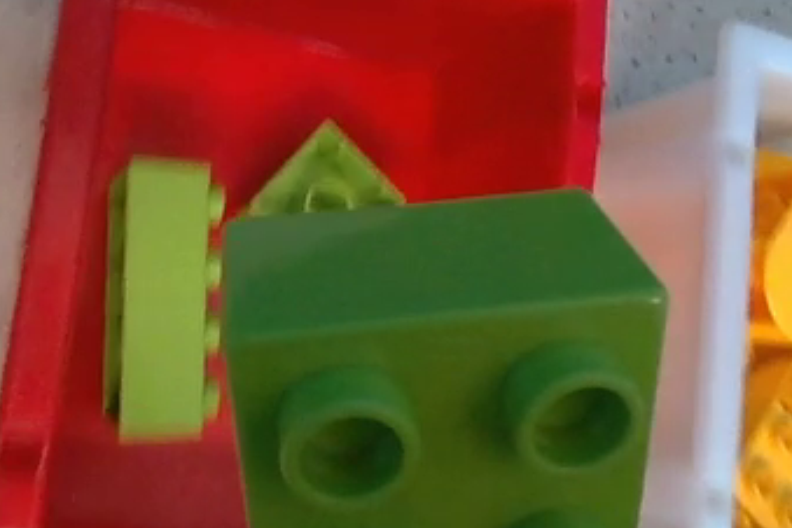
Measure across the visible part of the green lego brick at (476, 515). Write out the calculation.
Actual span ≈ 3.0 cm
Opposite edges: (251, 515), (636, 515)
Span in the image = 636 - 251 = 385 px
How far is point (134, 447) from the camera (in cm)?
23.9
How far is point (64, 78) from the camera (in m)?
0.165
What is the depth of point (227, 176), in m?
0.253
